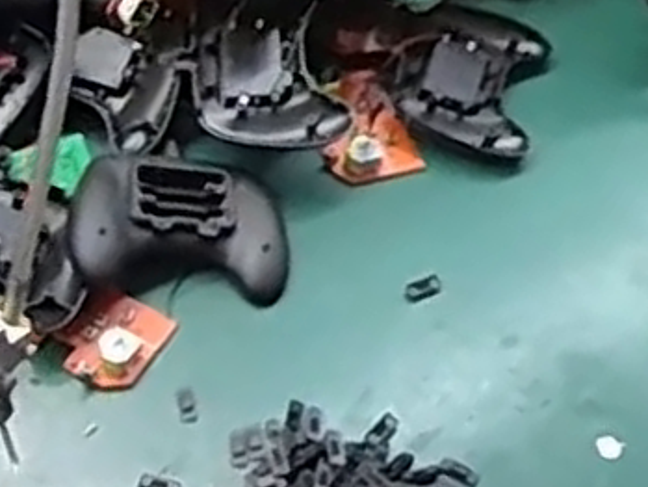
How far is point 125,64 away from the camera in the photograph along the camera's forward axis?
0.733 metres

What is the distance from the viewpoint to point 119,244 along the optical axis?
25.11 inches

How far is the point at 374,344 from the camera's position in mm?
648

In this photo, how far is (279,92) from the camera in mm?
709

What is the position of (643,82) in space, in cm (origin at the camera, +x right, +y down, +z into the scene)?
(21.1, -10.6, 81.2)

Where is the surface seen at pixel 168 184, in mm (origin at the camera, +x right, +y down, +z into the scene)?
(-88, -33, 677)

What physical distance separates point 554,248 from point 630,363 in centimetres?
8.7

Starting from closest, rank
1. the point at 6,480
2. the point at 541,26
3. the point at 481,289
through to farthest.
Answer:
the point at 6,480
the point at 481,289
the point at 541,26

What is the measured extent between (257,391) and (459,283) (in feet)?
0.444

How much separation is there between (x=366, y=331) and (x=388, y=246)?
2.46 inches

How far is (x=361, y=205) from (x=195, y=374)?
15.0cm

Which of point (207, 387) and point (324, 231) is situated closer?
point (207, 387)

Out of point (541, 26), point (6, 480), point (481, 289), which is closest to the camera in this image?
point (6, 480)

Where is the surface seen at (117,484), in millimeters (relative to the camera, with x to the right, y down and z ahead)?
(-100, 116, 586)

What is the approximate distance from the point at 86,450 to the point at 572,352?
26.2 cm

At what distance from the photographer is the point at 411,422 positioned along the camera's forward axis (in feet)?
2.030

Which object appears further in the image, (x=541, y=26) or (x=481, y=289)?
(x=541, y=26)

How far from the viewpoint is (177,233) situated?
65.4 centimetres

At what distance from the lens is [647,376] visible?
0.652 m

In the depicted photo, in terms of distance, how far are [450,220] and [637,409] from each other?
0.504ft

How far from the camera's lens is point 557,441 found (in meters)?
0.621

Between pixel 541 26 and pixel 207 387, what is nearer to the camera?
pixel 207 387

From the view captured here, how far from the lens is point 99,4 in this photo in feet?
2.293
